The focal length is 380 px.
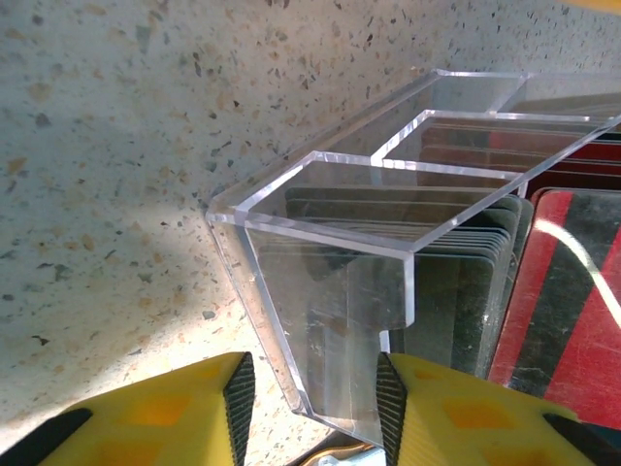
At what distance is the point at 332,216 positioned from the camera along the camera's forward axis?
8.3 cm

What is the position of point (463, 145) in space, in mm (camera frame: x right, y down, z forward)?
(39, -23, 97)

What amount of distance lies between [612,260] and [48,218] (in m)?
0.128

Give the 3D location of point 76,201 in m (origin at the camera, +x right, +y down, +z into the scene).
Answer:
(-0.044, -0.006, 0.070)

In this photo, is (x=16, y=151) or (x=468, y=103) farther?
(x=468, y=103)

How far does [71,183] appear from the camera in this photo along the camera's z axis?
69 millimetres

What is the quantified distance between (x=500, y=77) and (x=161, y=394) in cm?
13.6

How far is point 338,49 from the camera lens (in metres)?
0.098

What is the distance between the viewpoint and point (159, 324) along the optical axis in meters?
0.094

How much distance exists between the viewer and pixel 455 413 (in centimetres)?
6.3

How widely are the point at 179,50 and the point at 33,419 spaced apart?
84mm

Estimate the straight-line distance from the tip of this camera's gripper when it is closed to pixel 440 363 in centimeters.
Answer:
3.3

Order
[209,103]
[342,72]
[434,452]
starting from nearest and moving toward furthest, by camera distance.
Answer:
1. [434,452]
2. [209,103]
3. [342,72]

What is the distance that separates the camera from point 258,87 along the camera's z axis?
87 mm

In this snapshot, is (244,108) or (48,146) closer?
(48,146)

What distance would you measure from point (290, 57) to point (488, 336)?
0.086 meters

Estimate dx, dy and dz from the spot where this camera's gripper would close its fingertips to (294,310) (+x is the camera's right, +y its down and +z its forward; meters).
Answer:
(-0.006, -0.014, 0.008)

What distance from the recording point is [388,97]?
0.119 m

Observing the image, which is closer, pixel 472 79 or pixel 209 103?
pixel 209 103

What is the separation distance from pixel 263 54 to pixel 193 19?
0.057 feet

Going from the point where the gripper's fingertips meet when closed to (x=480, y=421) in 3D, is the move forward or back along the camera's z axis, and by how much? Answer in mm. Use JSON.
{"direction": "back", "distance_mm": 33}

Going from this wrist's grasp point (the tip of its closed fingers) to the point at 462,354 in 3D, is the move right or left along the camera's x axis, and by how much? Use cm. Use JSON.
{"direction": "right", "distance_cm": 3.8}

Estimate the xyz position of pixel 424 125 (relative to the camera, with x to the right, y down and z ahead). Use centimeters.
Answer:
(3.2, -3.0, 10.7)

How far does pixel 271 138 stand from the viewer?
0.095 metres

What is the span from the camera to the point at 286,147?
0.326 ft

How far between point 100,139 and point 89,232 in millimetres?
19

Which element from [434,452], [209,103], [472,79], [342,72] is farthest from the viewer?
[472,79]
